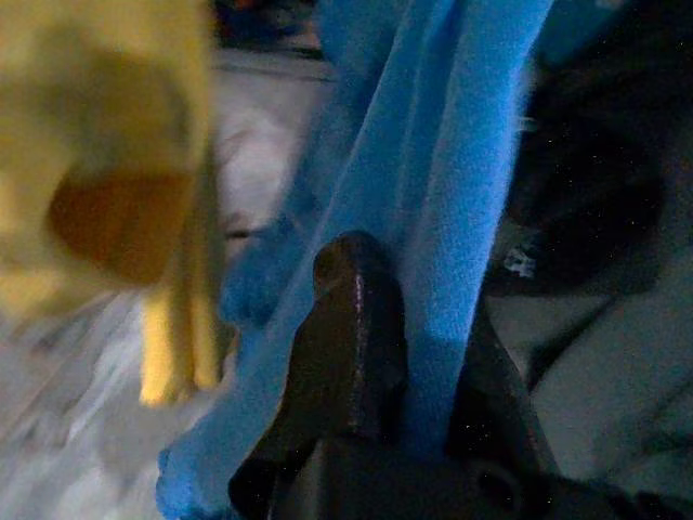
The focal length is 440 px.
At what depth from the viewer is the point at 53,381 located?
27.50 inches

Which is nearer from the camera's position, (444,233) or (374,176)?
(444,233)

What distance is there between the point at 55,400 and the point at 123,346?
0.403ft

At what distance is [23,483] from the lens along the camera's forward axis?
2.009 feet

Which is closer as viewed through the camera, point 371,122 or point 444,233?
point 444,233

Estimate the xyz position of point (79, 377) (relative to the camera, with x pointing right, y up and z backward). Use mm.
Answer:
(-435, -200, -711)

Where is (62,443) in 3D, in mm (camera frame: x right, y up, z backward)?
(-423, -281, -650)

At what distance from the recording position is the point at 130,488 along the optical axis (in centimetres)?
63.5

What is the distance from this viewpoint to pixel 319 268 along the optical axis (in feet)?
0.284

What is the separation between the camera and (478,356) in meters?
0.061

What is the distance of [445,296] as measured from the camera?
0.062 m

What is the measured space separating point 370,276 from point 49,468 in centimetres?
77.0

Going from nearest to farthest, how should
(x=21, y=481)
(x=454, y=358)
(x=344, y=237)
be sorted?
(x=454, y=358)
(x=344, y=237)
(x=21, y=481)

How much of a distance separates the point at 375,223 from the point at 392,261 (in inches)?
0.84

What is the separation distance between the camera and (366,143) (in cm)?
10.7

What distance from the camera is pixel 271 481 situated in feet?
0.220

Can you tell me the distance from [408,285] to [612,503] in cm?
4.0

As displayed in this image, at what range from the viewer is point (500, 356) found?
6.3 cm

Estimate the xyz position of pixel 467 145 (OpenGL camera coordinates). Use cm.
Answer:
(1.8, 1.6, -6.5)

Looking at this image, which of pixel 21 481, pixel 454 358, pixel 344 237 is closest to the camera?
pixel 454 358

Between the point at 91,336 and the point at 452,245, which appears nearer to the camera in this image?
the point at 452,245

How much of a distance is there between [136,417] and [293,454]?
74.3 centimetres

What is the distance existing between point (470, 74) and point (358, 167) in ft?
0.146
